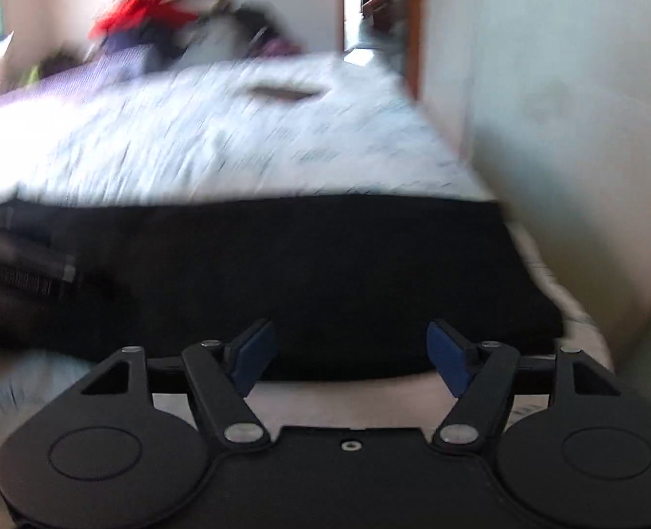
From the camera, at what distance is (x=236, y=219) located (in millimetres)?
256

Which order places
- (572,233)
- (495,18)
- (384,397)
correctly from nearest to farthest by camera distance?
1. (384,397)
2. (572,233)
3. (495,18)

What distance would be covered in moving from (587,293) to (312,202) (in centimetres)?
42.8

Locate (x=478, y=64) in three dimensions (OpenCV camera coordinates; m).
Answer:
(0.383, -0.510, 0.762)

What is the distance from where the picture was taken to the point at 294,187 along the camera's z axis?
292 millimetres

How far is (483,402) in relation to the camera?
2.51 inches

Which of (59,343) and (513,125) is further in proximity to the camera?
(513,125)

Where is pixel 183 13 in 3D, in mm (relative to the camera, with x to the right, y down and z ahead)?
(-915, -1522, 1720)

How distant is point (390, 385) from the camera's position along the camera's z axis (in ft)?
0.508

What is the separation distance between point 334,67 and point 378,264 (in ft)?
1.737

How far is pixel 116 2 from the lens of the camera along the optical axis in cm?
166.4

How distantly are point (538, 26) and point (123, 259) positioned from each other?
0.698 meters

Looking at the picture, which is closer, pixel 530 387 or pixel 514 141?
pixel 530 387

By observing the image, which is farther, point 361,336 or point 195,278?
point 195,278

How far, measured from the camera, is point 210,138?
0.394m

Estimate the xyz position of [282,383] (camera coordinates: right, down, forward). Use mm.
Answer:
(-20, 55, 161)

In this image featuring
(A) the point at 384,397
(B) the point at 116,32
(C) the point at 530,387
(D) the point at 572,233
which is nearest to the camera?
(C) the point at 530,387

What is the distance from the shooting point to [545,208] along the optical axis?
536 millimetres

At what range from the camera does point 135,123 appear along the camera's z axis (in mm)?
485

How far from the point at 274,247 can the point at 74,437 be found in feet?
0.609

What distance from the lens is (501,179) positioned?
28.14 inches

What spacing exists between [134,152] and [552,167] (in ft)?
2.060

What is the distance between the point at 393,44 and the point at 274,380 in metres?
4.215
